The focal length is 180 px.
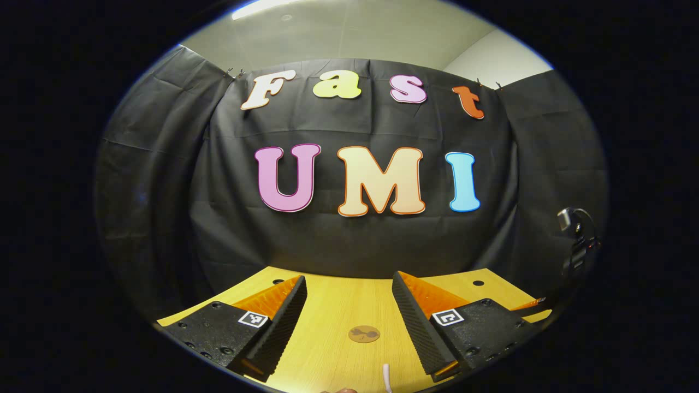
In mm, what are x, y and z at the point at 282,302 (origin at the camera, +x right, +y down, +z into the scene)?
(-45, 79, 92)

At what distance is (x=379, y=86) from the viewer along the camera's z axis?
667 mm

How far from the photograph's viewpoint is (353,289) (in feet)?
1.924

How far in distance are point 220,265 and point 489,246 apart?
4.272 feet

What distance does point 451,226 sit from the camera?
2.131 ft

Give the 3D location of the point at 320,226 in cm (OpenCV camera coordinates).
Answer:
(-11.6, 12.4, 68.7)

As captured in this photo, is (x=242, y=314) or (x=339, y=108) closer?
(x=242, y=314)

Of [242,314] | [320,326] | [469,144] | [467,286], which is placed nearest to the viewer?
[242,314]

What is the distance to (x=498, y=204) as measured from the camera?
24.39 inches

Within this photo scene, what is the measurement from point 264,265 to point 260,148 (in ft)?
2.033

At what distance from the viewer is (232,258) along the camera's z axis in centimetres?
62.8

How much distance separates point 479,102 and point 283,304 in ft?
3.844

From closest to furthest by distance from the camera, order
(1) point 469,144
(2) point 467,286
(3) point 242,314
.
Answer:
(3) point 242,314, (2) point 467,286, (1) point 469,144

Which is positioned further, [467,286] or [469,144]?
[469,144]

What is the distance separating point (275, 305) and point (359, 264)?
0.657 m

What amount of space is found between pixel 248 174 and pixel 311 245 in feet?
1.474

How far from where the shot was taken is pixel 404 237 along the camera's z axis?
0.673m

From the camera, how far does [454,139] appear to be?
0.646 meters

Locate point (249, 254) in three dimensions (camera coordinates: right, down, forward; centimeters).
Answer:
(-46.2, 28.7, 67.2)

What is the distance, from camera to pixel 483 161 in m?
0.625

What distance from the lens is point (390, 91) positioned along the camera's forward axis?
2.180ft

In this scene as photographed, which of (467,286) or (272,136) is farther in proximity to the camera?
(272,136)

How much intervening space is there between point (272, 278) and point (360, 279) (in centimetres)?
37.5
